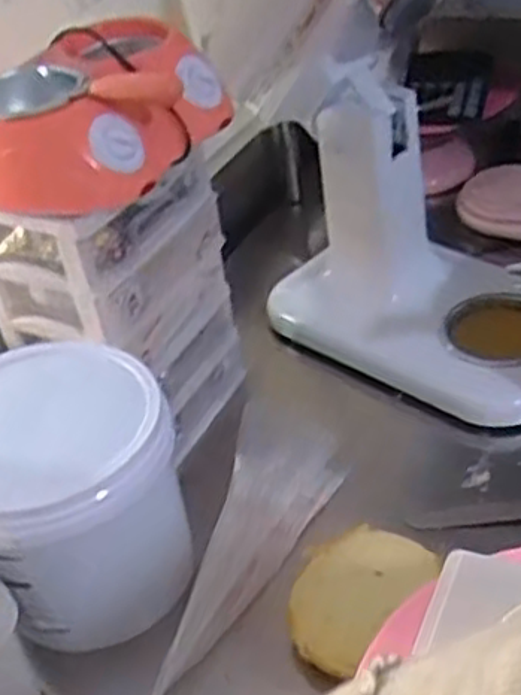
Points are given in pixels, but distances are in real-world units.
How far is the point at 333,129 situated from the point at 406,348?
0.791ft

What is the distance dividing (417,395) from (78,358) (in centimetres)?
35.7

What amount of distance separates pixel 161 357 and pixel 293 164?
497 millimetres

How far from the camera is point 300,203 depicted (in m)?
1.300

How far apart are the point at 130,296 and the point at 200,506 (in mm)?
429

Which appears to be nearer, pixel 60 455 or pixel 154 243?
pixel 60 455

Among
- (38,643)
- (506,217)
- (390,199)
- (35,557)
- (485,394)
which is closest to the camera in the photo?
(35,557)

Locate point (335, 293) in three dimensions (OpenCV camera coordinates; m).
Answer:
(0.085, -0.060, 0.995)

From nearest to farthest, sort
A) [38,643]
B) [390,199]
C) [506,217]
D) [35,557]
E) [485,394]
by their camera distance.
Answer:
1. [35,557]
2. [38,643]
3. [485,394]
4. [390,199]
5. [506,217]

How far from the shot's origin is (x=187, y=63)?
76.2 cm

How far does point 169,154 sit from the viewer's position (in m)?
0.784

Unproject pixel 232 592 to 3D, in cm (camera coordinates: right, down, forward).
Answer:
(-2.5, 21.3, 74.9)

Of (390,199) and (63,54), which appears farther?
(390,199)

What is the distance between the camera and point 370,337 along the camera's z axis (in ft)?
3.187

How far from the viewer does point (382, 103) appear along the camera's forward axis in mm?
903

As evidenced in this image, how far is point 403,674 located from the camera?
36.0 cm

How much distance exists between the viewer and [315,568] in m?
0.722

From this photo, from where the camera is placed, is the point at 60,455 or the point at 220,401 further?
the point at 220,401

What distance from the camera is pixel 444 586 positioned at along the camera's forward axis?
1.963ft

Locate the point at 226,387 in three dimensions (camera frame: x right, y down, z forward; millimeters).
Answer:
(-37, 45, 983)

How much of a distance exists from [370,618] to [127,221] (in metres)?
0.396

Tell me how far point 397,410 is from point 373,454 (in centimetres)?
7.8

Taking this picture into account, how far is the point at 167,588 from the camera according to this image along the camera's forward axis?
2.520 ft
